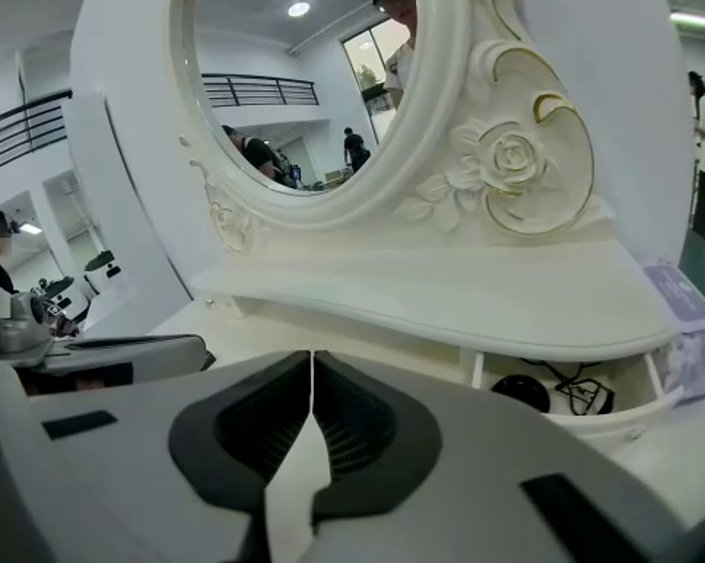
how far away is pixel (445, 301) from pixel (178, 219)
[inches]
My estimate is 35 inches.
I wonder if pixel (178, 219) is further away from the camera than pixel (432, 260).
yes
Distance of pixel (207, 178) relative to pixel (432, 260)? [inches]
My estimate is 18 inches.
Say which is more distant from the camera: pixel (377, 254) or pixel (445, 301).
It would be pixel (377, 254).
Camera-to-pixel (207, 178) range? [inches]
It's roughly 15 inches from the lens.
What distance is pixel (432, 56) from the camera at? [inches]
Pixel (432, 56) sits about 5 inches away.
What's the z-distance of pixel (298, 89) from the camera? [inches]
It's roughly 143 inches from the lens.
